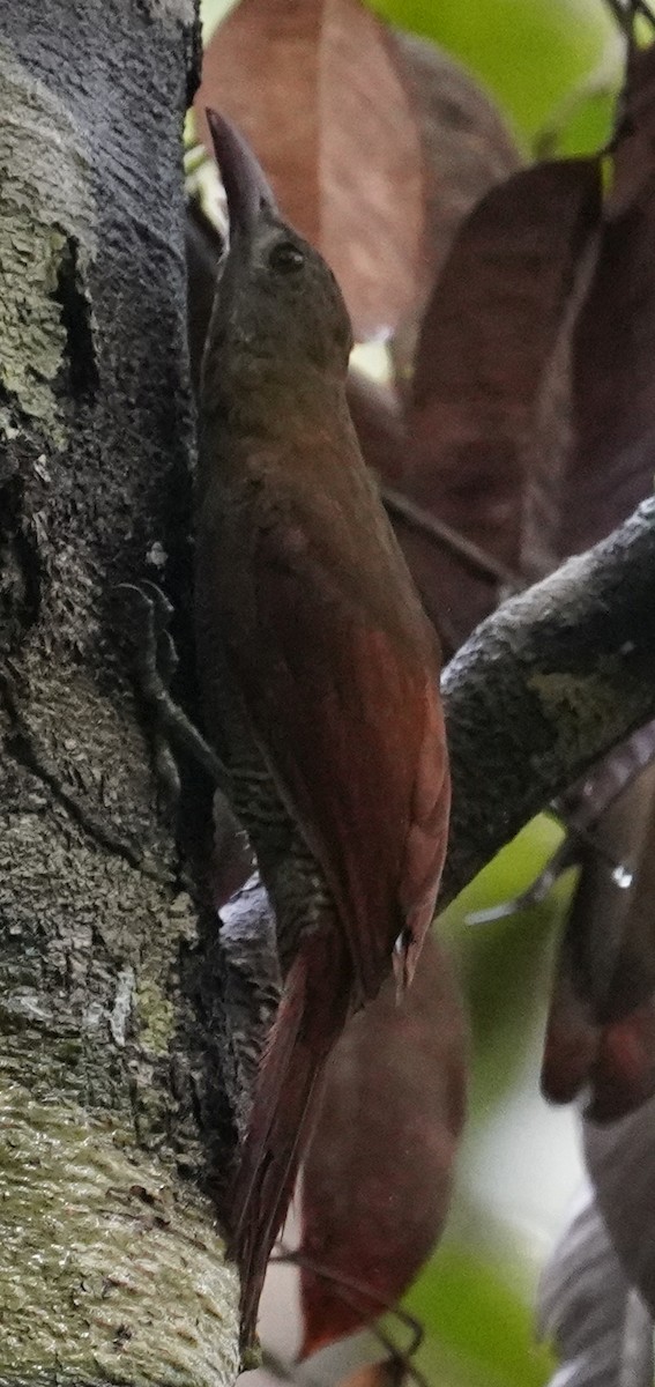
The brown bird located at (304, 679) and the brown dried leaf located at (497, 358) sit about 6.7 in from each other.
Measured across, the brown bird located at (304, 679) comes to 1.8 in.
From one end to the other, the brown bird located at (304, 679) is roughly 9.4 in.
